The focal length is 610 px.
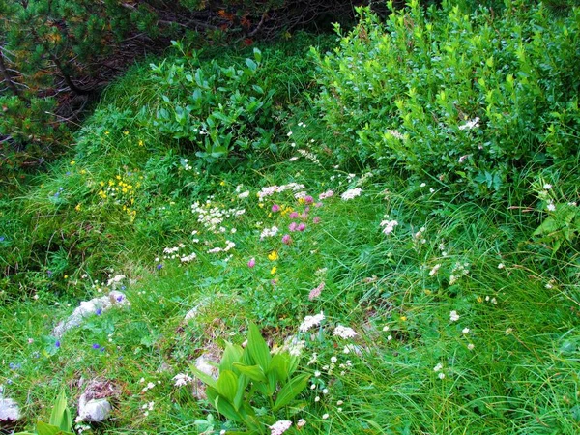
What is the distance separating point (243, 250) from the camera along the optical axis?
3914 millimetres

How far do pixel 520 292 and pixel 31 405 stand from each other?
8.90 ft

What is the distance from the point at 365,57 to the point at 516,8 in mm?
1014

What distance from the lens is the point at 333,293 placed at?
10.4 feet

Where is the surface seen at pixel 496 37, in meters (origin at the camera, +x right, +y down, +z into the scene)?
(1.26, -1.10, 3.74)

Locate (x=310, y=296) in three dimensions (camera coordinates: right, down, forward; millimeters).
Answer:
(101, 385, 2990)

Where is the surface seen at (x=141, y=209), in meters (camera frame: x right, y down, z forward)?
(-1.21, -0.07, 4.98)

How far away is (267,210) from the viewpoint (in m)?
4.28

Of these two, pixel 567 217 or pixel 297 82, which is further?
pixel 297 82

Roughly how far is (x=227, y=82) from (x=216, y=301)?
2.45m

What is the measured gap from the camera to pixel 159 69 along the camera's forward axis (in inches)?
212

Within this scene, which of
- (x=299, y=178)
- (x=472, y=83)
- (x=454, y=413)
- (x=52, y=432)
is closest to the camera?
(x=454, y=413)

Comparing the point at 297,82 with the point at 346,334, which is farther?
the point at 297,82

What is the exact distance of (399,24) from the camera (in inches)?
169

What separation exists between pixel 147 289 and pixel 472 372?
85.7 inches

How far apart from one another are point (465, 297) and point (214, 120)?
287 cm

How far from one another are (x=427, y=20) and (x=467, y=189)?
221cm

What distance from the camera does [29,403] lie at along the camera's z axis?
3.50 meters

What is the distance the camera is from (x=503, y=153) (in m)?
3.06

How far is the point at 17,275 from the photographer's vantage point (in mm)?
4996

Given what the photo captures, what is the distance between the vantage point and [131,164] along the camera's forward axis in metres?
5.41

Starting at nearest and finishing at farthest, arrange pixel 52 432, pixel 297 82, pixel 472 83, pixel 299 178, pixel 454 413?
pixel 454 413 < pixel 52 432 < pixel 472 83 < pixel 299 178 < pixel 297 82

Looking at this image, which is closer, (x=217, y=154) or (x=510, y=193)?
(x=510, y=193)
